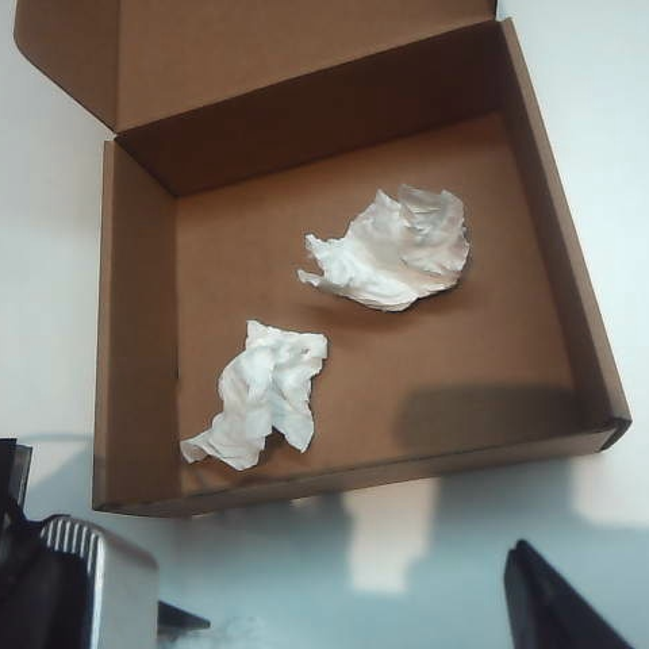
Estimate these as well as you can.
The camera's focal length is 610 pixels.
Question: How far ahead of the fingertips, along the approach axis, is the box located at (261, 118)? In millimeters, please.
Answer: 252 mm

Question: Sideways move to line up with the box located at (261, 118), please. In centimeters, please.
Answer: left: 4 cm

